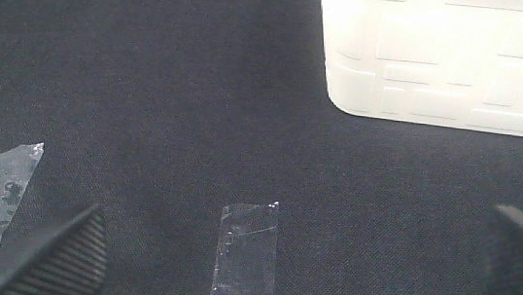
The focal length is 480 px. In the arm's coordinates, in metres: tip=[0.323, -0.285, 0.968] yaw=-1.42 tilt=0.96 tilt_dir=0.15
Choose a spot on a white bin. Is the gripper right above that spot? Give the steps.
White bin: at (451, 43)
Spot straight below the gripper: below the picture
Offset right in the picture ≈ 0.110 m
Offset up in the picture ≈ 0.185 m
Picture right, in the arm's axes = (cos(yaw), sin(yaw)) = (cos(-1.42), sin(-1.42)) = (0.150, -0.989)
Picture up, in the arm's axes = (-sin(yaw), cos(yaw)) = (0.989, 0.150)
Move = offset right * picture right + offset up * picture up = 0.110 * (0.150, -0.989) + 0.185 * (0.989, 0.150) = (0.199, -0.081) m
Goal = tip + move = (0.323, -0.285) + (0.199, -0.081) = (0.522, -0.366) m
Length of the move = sqrt(0.199^2 + (-0.081)^2) = 0.215 m
Lined up (within 0.02 m)? 0.215 >= 0.02, so no
